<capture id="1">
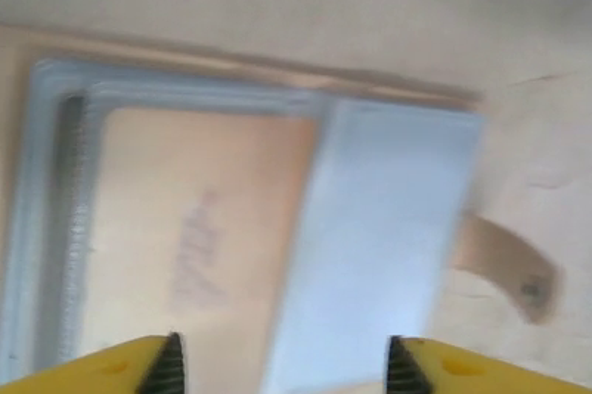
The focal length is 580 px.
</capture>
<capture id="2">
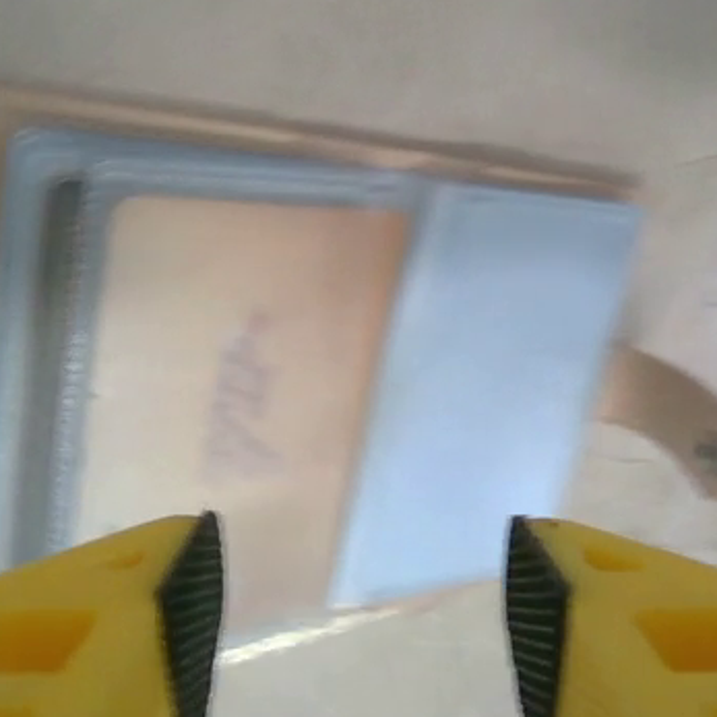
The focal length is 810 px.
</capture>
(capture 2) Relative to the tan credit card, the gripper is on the right.
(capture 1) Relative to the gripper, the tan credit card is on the left.
